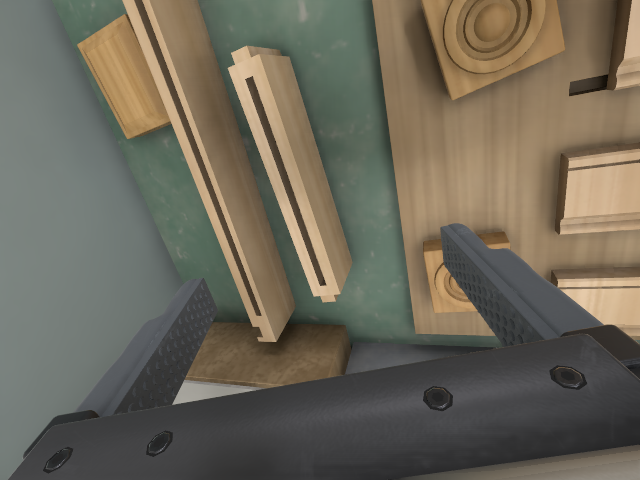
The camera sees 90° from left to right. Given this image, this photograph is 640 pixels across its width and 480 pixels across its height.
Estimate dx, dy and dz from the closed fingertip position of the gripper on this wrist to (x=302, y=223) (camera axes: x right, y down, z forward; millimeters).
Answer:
(-15, -27, 100)

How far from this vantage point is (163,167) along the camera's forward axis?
0.325 metres

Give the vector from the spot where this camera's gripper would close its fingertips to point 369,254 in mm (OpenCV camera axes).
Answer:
(45, -1, 150)

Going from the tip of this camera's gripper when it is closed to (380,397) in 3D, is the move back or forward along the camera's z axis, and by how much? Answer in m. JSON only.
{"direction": "back", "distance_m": 0.095}

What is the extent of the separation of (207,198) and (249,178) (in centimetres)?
4.8

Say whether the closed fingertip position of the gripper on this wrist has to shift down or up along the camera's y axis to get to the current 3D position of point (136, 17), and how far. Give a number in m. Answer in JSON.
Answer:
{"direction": "up", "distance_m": 0.158}

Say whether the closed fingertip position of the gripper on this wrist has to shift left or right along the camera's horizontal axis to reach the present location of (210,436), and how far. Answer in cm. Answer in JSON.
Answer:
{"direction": "left", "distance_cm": 2.1}

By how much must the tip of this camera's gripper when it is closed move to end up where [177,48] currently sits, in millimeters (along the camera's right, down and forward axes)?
(-99, -146, 69)

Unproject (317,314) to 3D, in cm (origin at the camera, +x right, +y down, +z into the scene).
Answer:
(-0.3, 8.2, 35.5)

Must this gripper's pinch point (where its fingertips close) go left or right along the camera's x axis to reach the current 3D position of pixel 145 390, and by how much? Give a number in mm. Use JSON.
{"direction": "left", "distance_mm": 55}

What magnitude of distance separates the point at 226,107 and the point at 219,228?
3.96 inches

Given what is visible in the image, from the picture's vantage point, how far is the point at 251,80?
0.700 feet

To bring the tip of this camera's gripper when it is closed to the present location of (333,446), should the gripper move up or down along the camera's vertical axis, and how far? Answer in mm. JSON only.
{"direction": "down", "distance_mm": 18}

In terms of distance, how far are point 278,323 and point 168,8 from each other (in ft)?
0.871

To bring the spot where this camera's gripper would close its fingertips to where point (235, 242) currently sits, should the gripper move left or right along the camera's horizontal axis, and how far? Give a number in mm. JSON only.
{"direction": "left", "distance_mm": 72}

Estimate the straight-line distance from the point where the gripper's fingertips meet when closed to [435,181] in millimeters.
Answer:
139

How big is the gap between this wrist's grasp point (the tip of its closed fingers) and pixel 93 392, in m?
0.094

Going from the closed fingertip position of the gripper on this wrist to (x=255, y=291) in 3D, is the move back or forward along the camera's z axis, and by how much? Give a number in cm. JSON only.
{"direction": "forward", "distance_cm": 13.7}

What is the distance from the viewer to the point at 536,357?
0.185 ft

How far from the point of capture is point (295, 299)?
1.163ft
